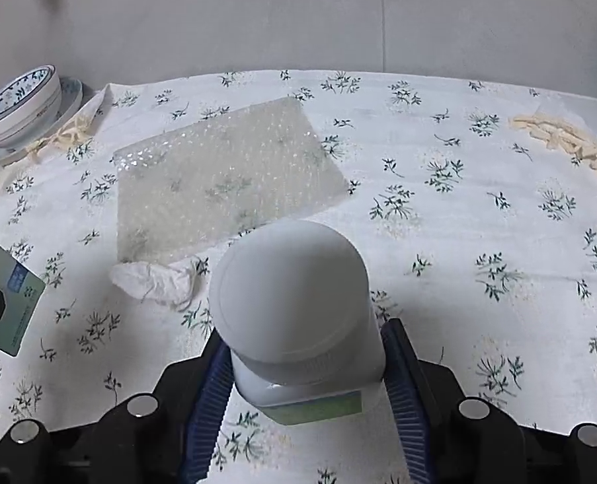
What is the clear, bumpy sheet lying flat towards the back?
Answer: It looks like a piece of bubble wrap.
Depth to the white capped bottle at x=297, y=302, please. (Unit: cm)
Answer: 8.6 centimetres.
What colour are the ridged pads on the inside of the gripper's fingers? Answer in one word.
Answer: Blue
Would the crumpled white tissue at x=155, y=282 be more than 18 centimetres from the camera in this shot? Return a boolean.
Answer: True
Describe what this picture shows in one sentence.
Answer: A gripper holds a white bottle with a white cap above a floral tablecloth, with a clear bubbly sheet, a crumpled white tissue and some bowls nearby.
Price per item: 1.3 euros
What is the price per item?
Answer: The price per item is 1.3 euros.
